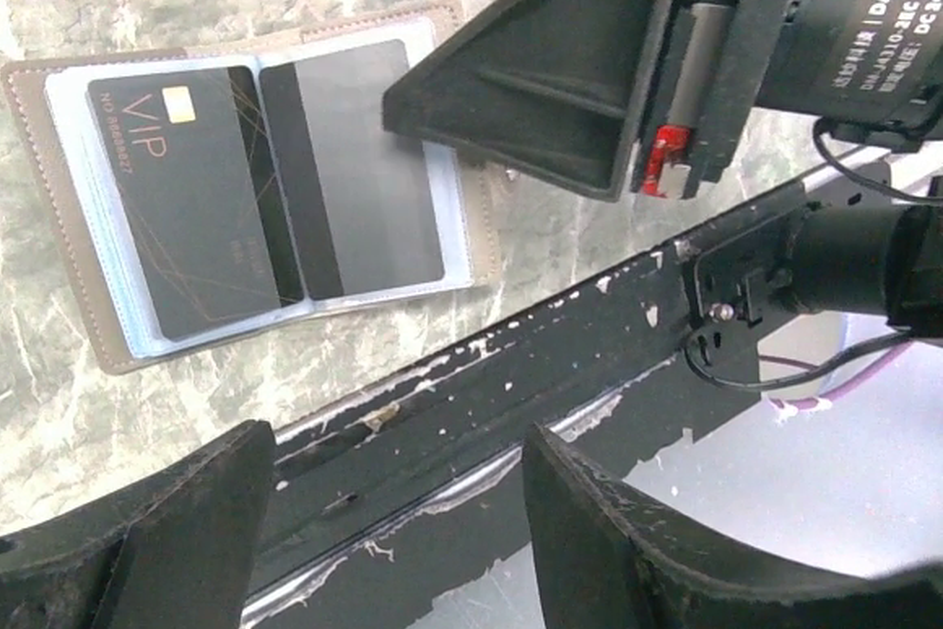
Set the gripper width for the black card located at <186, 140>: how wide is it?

approx. 5.3 cm

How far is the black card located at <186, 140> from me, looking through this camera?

approx. 21.4 cm

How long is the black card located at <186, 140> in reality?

approx. 8.5 cm

